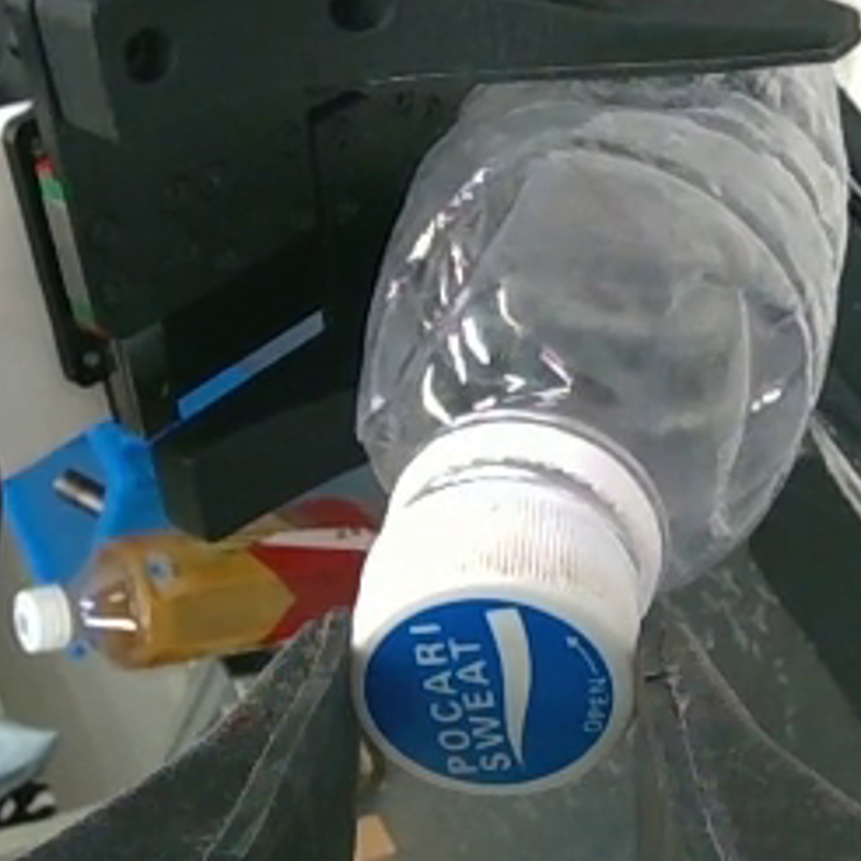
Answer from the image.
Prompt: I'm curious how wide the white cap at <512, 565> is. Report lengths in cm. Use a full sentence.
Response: The width across the white cap at <512, 565> works out to 2.7 centimetres.

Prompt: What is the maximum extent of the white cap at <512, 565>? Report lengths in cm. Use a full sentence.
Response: Physically, the white cap at <512, 565> is about 3.9 centimetres in length.

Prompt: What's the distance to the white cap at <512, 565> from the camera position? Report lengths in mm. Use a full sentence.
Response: Seen from the camera, the white cap at <512, 565> lies at a depth of 128 millimetres.

